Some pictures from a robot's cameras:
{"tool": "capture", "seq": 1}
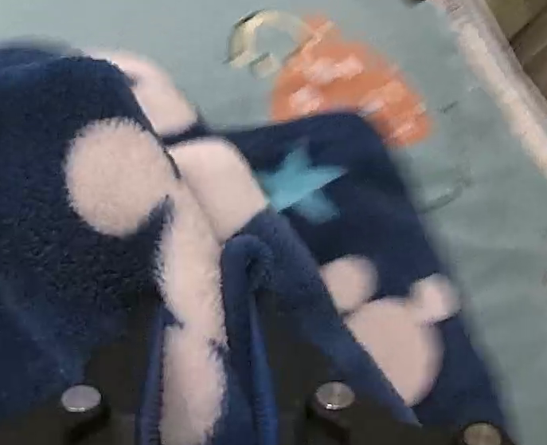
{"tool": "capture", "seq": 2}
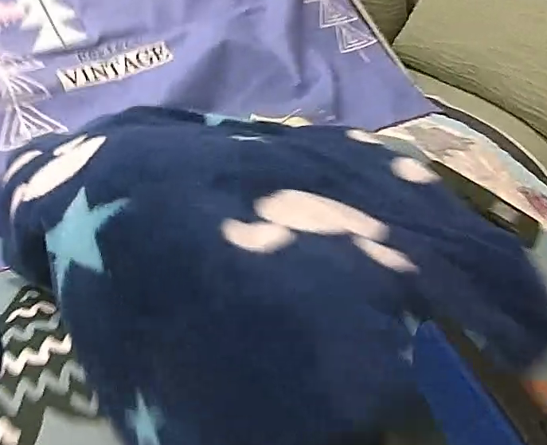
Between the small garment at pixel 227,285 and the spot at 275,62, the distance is sixty-four centimetres.
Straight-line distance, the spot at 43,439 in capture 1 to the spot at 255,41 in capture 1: thirty-three centimetres.
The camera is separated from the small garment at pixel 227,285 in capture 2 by eighteen centimetres.
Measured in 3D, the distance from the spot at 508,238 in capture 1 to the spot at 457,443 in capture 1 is thirty-eight centimetres.
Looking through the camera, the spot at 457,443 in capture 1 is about seven centimetres away.
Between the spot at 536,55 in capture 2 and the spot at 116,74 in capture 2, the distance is eighty-one centimetres.
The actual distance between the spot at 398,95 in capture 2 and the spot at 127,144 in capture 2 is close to sixty-seven centimetres.
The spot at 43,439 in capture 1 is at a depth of six centimetres.
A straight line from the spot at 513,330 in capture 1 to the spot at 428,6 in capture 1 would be forty-two centimetres long.
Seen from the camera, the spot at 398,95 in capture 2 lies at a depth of eighty-two centimetres.
